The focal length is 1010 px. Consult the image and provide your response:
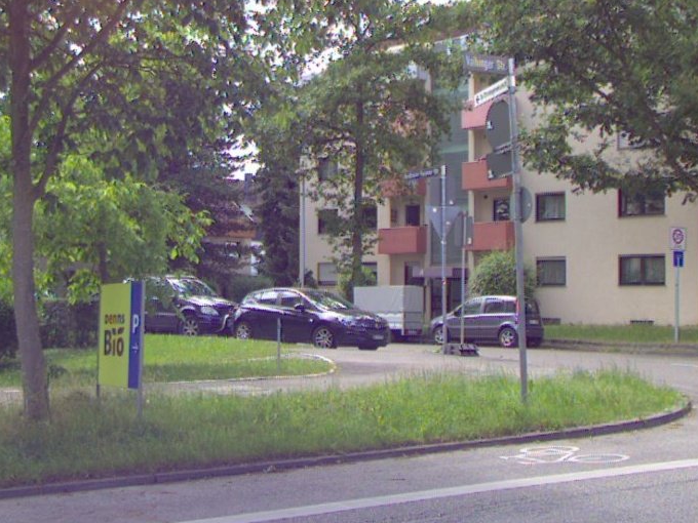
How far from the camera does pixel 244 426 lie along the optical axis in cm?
961

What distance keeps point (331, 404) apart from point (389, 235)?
39000 mm

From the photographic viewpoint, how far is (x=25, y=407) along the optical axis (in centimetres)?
899

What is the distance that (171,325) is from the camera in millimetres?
25910

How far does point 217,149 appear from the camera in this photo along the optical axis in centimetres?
4855

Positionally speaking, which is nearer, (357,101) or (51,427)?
(51,427)

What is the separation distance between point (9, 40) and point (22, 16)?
627 millimetres

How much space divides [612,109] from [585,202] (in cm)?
694

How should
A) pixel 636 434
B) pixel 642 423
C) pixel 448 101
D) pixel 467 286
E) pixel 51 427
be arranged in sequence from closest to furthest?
pixel 51 427
pixel 636 434
pixel 642 423
pixel 448 101
pixel 467 286

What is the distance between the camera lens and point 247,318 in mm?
25177

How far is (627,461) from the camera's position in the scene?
939cm

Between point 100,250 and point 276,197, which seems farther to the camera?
point 276,197

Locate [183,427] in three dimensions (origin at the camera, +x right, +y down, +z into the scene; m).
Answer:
(-1.57, 1.50, 9.38)

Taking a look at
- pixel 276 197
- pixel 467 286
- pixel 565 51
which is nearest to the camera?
pixel 565 51

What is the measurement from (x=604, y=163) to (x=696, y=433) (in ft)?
82.8

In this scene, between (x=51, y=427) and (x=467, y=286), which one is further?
(x=467, y=286)

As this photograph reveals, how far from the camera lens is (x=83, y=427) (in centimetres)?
888

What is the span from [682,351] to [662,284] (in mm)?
17984

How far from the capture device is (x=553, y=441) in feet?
34.4

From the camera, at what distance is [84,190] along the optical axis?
49.2 ft

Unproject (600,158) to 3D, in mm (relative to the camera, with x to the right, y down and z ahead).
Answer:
(10168, -4092, 43669)

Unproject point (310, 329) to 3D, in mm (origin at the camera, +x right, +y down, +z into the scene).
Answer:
(-945, 1525, 23542)

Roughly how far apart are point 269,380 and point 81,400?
14.4ft
